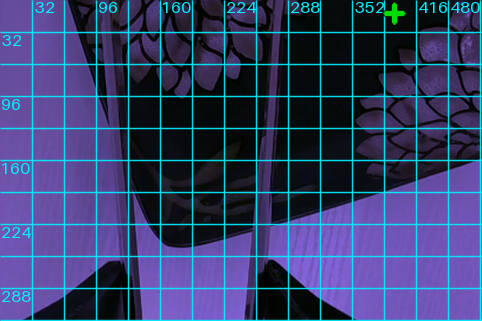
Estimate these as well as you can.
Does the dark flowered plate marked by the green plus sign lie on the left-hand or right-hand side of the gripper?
right
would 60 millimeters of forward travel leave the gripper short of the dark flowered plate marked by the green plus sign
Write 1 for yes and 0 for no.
1
